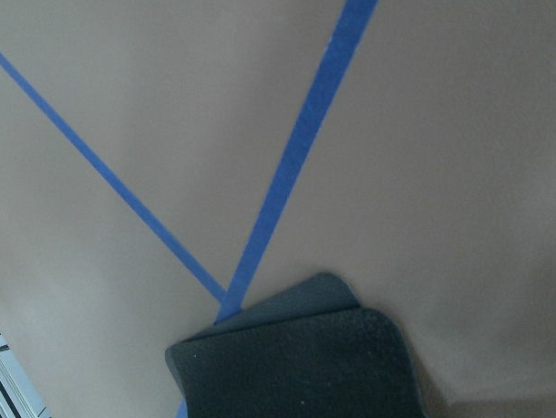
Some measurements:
The spot at x=281, y=145 is at a depth of 16.3 centimetres.
From the viewpoint of this photo, the spot at x=514, y=183 is 11.5 centimetres away.
Relative to the camera, the spot at x=107, y=124 sits at a depth of 24.3 centimetres.
Along the camera's viewing axis, the spot at x=96, y=233 is 29.3 centimetres out.
The spot at x=410, y=20 lies at roughly 12.0 centimetres from the camera.
